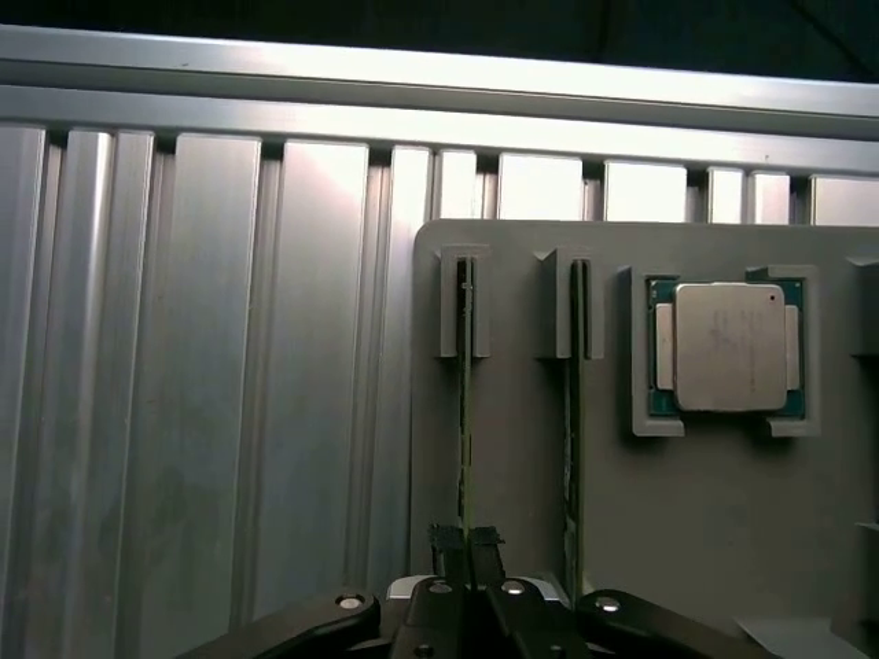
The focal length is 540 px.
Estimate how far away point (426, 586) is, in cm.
11.1
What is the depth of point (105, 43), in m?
0.196
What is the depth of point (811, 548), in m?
0.191
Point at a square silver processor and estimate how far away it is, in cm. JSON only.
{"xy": [731, 356], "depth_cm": 17.9}
